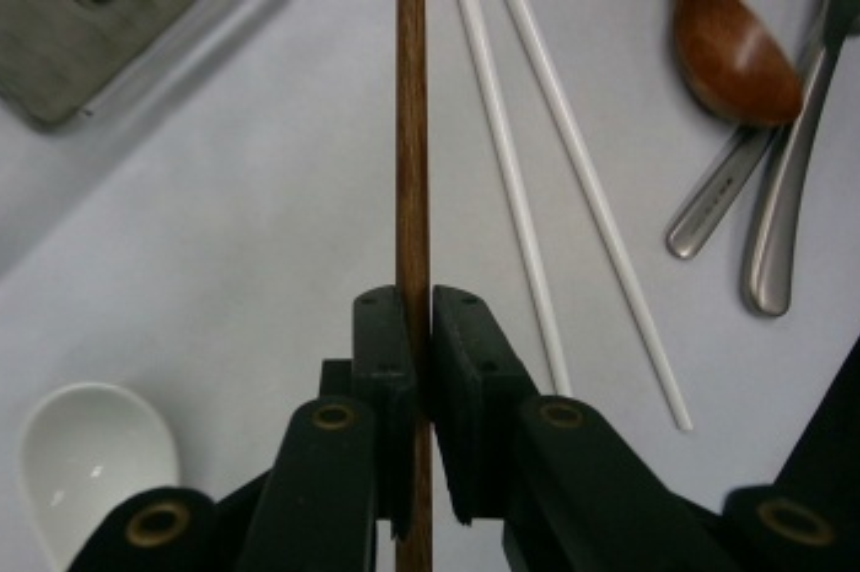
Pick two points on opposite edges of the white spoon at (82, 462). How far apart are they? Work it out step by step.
True span: about 4.5 cm
Edges: (29, 505), (151, 409)
Span in pixels = sqrt((151 - 29)^2 + (505 - 409)^2) = 155 px
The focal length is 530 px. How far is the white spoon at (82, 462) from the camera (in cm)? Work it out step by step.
Depth = focal length * true span / span in pixels = 530 * 4.5 / 155 = 15.4 cm
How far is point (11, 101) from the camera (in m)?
0.161
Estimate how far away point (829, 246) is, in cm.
20.6
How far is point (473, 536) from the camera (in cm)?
16.9
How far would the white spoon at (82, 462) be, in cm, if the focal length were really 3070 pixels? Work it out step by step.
Depth = focal length * true span / span in pixels = 3070 * 4.5 / 155 = 89.1 cm
